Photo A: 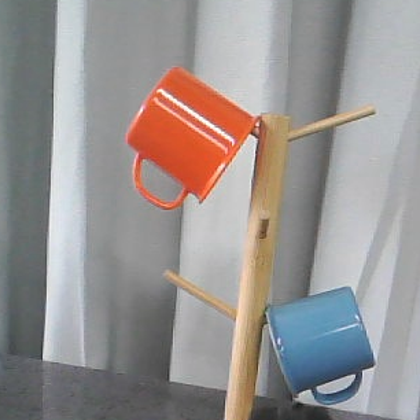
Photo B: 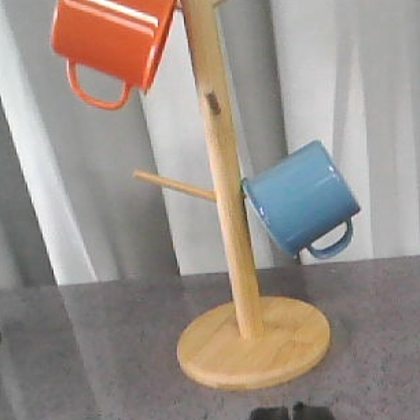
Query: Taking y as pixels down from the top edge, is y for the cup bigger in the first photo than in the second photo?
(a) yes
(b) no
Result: (a) yes
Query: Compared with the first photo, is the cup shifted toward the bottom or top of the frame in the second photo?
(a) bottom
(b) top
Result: (b) top
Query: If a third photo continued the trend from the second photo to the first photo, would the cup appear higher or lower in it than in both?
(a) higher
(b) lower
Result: (b) lower
